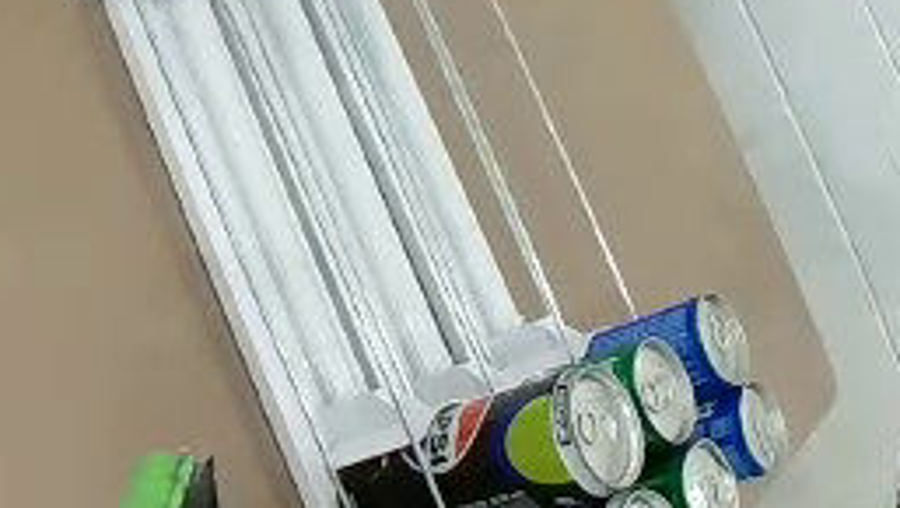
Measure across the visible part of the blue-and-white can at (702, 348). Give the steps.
Real span ≈ 6.7 cm
Endpoints: (633, 319), (749, 369)
Apparent span = √((749 − 633)² + (369 − 319)²) = 126 px
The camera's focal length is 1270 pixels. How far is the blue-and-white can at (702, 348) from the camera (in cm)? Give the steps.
Depth = focal length × real span / apparent span = 1270 × 6.7 / 126 = 67.5 cm
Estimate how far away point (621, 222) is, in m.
0.90
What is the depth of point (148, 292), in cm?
55.5
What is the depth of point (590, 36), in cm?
98.6
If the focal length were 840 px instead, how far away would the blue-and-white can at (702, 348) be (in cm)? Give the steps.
Depth = focal length × real span / apparent span = 840 × 6.7 / 126 = 44.7 cm
